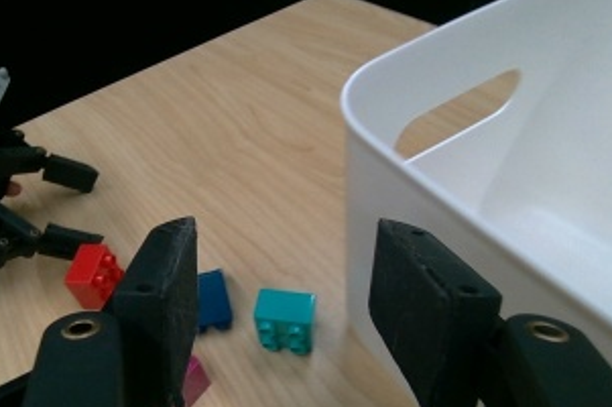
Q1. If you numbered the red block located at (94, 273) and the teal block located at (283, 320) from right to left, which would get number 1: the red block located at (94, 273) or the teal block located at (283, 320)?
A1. The teal block

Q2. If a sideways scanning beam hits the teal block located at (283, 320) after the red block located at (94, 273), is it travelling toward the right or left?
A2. Right

